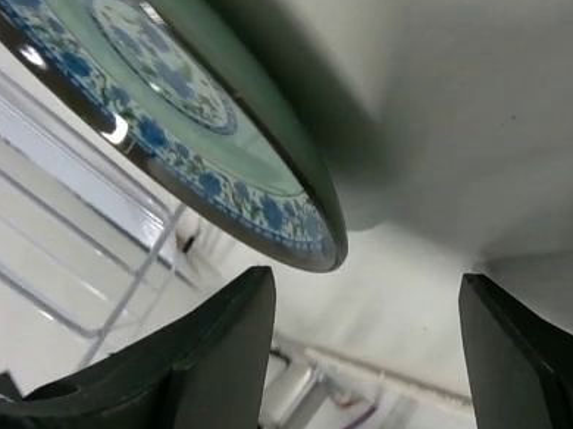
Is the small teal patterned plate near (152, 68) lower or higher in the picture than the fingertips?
higher
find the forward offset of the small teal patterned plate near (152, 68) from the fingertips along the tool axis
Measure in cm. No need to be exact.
6 centimetres
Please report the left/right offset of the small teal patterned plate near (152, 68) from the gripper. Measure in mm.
left: 61 millimetres
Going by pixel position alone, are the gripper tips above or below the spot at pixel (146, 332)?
above
